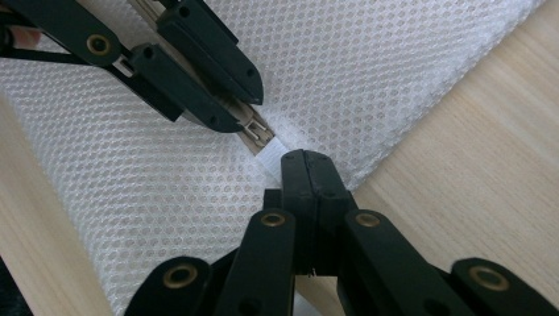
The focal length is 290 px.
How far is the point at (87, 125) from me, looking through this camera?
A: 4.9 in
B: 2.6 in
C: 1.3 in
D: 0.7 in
A: 4.9 in
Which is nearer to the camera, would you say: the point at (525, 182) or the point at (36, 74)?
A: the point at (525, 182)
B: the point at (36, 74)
A: the point at (525, 182)
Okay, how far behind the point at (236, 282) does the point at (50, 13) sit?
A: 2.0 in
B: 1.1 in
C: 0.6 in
B: 1.1 in
